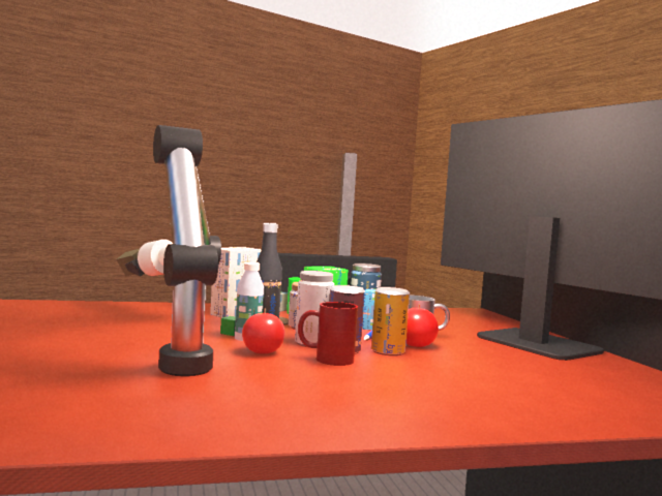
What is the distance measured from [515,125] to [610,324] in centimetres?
48.3

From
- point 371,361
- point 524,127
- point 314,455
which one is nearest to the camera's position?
point 314,455

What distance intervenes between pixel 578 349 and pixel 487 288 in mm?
505

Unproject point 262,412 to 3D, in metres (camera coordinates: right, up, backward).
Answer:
(-0.090, -0.214, -0.714)

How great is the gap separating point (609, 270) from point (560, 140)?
0.960 ft

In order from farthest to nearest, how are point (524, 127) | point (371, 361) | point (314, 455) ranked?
point (524, 127), point (371, 361), point (314, 455)

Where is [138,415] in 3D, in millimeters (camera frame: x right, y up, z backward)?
(-238, -208, -672)

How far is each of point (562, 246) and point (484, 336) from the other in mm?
254

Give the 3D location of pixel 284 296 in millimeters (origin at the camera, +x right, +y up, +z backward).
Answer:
(-120, -124, -1422)

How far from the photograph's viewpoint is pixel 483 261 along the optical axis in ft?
4.435

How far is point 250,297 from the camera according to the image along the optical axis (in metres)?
1.075

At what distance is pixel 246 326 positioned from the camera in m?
0.981

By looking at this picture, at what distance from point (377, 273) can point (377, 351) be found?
0.325 meters

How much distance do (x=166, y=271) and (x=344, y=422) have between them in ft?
1.201

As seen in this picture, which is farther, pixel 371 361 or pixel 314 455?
pixel 371 361

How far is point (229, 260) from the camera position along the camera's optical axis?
1265mm

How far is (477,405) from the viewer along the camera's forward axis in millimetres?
806

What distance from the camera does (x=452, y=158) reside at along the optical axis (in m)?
1.433

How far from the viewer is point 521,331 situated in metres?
1.236

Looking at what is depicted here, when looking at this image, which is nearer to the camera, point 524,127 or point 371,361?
point 371,361

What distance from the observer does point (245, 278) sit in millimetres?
1081

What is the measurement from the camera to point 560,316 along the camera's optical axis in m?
1.359
